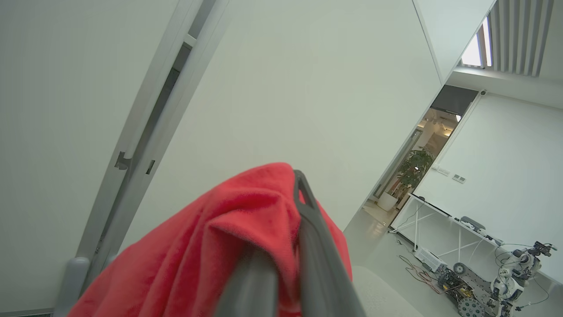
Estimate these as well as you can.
[request] From the camera's viewpoint, is pixel column 222, row 20 closer in than pixel column 414, row 247?
[A] Yes [B] No
[reply] [A]
[request] So how far away from us is the white table at column 463, row 230 in this picture?
[A] 180 cm [B] 121 cm [C] 403 cm [D] 270 cm
[reply] [D]
[request] Which one is less deep in the scene, pixel column 481, row 57 or pixel column 482, row 124?
[A] pixel column 482, row 124 [B] pixel column 481, row 57
[reply] [B]
